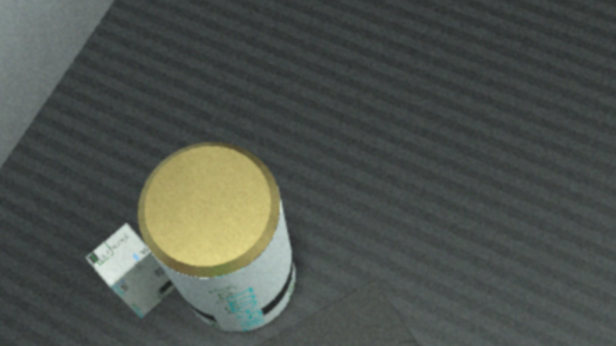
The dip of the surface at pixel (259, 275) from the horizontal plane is 90°.
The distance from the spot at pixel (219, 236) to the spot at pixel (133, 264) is 7.2 cm.
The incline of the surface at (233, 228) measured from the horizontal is 0°.
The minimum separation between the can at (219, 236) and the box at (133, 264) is 0.4 cm.
